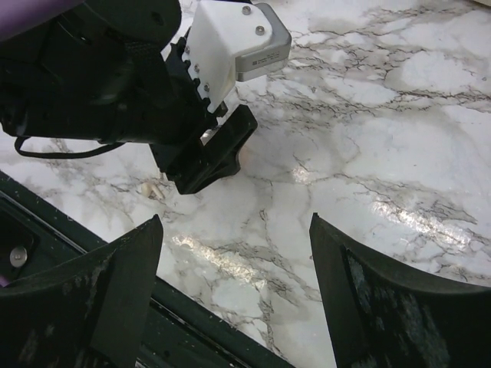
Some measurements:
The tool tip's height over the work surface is 18.5 centimetres.
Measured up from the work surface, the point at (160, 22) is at 21.8 centimetres.
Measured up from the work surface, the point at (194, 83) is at 13.6 centimetres.
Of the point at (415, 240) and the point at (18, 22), the point at (415, 240) is lower.
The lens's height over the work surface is 32.7 centimetres.
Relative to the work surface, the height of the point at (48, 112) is 20.5 centimetres.
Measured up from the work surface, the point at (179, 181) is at 8.6 centimetres.
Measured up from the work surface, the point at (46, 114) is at 20.5 centimetres.
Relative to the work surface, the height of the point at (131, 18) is 23.2 centimetres.
